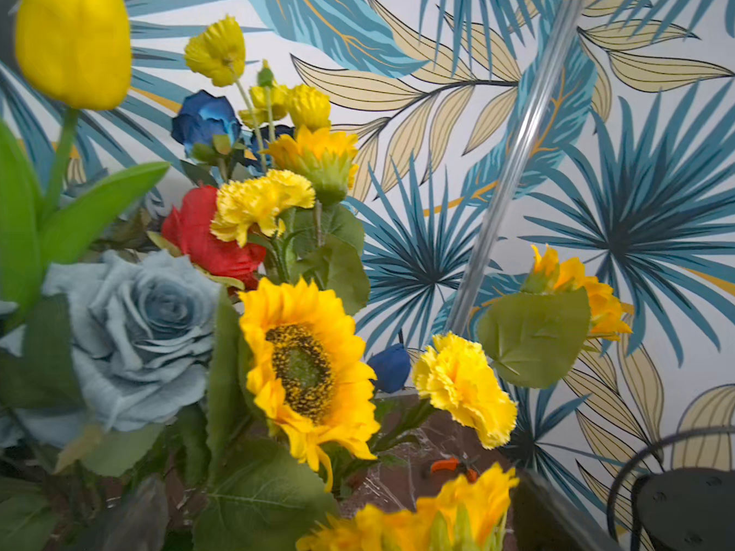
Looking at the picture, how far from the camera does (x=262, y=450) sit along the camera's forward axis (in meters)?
0.231

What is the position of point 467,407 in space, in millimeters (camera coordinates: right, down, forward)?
(58, 73, 223)

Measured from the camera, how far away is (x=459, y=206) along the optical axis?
87.0 cm

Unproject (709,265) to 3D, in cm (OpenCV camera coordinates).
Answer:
(54.1, -1.5, 63.0)

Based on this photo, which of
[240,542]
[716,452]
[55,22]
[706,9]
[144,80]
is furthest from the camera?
[706,9]

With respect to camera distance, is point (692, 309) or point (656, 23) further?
point (656, 23)

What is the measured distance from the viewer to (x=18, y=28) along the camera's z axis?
113 millimetres

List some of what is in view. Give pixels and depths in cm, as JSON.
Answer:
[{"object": "red rose", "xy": [207, 236], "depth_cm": 24.3}]

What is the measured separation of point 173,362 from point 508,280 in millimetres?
846

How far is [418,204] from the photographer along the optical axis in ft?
2.627

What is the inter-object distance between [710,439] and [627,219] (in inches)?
14.07

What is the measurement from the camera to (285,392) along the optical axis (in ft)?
0.539

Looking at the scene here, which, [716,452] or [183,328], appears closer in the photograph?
[183,328]

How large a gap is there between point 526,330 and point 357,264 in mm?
137

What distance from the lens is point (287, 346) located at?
0.594ft

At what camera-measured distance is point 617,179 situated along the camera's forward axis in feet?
2.427

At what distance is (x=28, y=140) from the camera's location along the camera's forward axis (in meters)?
0.405

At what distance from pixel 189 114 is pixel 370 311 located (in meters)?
0.571
